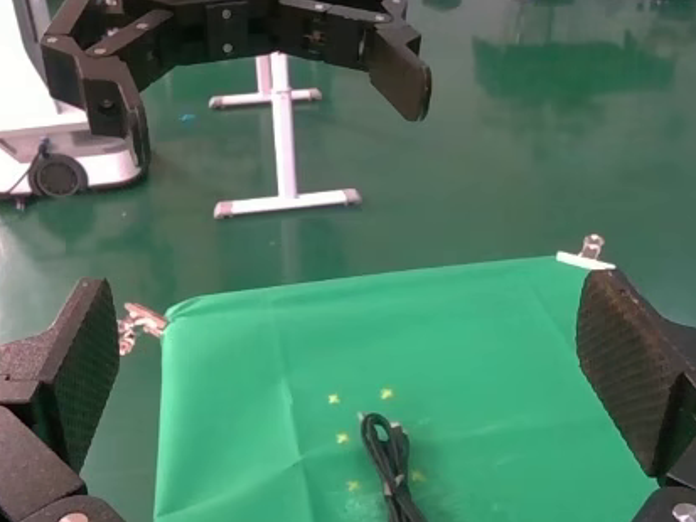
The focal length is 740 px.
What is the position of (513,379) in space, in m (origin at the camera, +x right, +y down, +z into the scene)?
(0.178, 0.129, 0.815)

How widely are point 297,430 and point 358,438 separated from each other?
0.062 m

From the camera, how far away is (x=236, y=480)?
2.253ft

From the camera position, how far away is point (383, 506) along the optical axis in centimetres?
67.3

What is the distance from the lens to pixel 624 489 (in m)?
0.700

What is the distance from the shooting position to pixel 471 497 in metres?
0.683

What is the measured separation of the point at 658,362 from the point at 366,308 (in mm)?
792

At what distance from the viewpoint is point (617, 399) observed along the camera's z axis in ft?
0.449

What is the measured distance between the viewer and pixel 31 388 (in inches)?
4.18

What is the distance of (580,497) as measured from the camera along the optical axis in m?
0.690

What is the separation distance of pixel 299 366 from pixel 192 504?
0.206 meters

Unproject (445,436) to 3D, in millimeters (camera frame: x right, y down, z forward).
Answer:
(96, 176, 744)

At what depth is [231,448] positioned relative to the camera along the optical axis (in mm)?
717

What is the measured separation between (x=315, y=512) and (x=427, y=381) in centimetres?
20.7

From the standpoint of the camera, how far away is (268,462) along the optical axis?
0.706 meters

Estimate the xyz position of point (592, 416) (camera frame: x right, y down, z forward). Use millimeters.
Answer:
(251, 161, 777)
